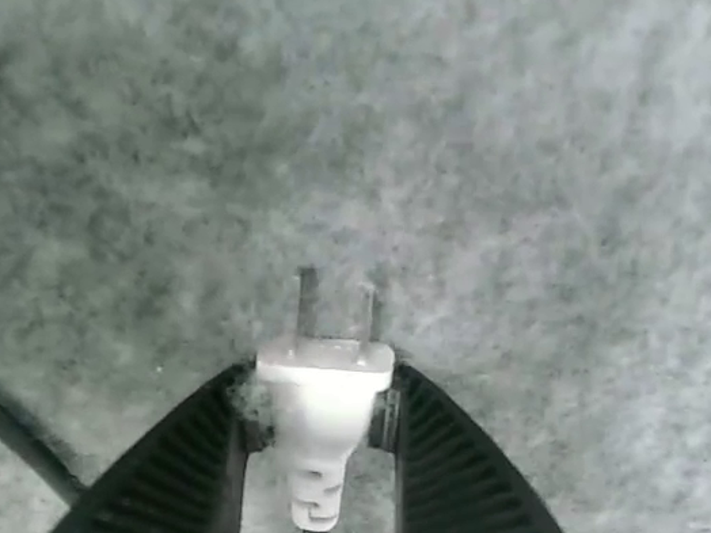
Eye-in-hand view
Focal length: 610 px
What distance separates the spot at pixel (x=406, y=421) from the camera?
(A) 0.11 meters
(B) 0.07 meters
A
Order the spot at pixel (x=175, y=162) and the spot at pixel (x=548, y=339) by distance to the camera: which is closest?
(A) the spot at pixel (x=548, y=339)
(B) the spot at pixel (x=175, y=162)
B
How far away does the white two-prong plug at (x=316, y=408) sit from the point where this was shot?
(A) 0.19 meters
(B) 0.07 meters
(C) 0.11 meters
C
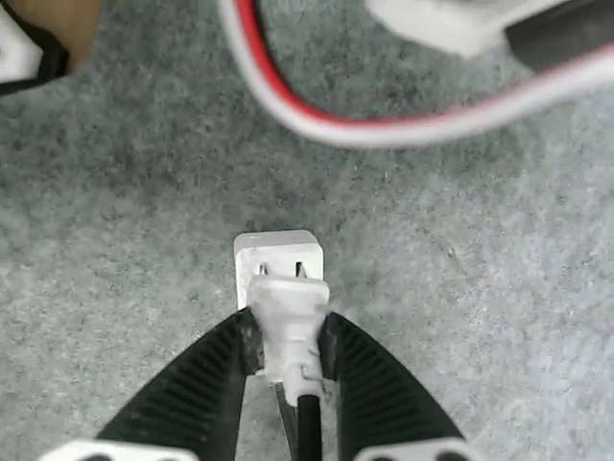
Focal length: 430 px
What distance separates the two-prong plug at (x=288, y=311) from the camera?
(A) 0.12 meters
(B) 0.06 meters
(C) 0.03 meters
A
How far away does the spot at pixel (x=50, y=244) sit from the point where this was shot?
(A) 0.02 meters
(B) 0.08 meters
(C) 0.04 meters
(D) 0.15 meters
D
